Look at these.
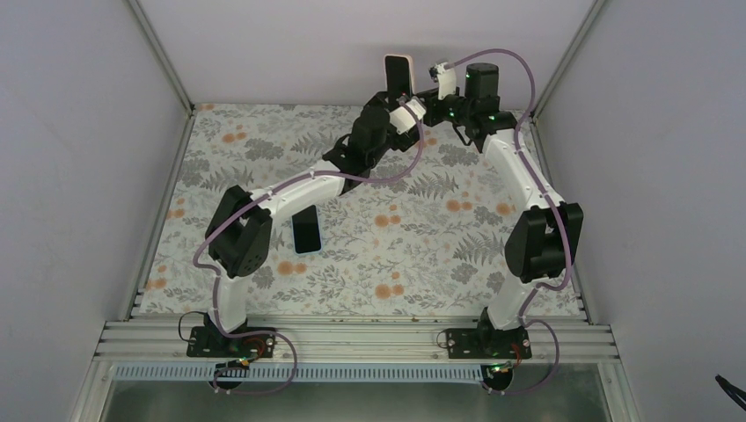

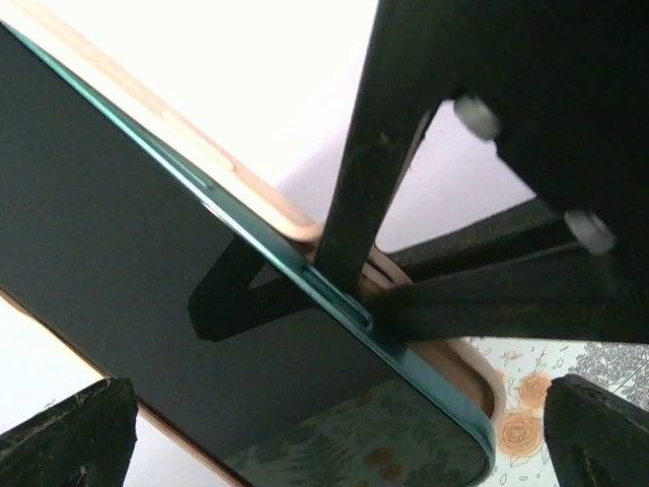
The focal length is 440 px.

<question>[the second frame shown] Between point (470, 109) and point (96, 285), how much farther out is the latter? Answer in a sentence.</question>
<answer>Subtracting the depth of point (470, 109) from that of point (96, 285) gives 5.7 centimetres.</answer>
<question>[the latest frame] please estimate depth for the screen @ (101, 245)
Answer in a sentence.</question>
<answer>As far as I can tell, the screen @ (101, 245) is 10.1 centimetres from the camera.</answer>
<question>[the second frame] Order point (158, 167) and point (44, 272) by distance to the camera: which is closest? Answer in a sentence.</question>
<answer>Comparing point (158, 167) and point (44, 272), the smaller distance from the camera belongs to point (158, 167).</answer>
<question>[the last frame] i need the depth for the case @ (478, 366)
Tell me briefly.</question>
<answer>The case @ (478, 366) lies at roughly 10.2 centimetres from the camera.</answer>
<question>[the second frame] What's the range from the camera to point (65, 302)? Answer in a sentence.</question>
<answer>Seen from the camera, point (65, 302) lies at a depth of 11.5 centimetres.</answer>
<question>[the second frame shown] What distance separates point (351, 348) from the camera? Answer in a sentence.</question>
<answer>The estimated depth of point (351, 348) from the camera is 9.4 centimetres.</answer>
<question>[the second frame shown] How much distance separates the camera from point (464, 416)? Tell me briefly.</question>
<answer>In camera coordinates, point (464, 416) has a depth of 9.6 centimetres.</answer>
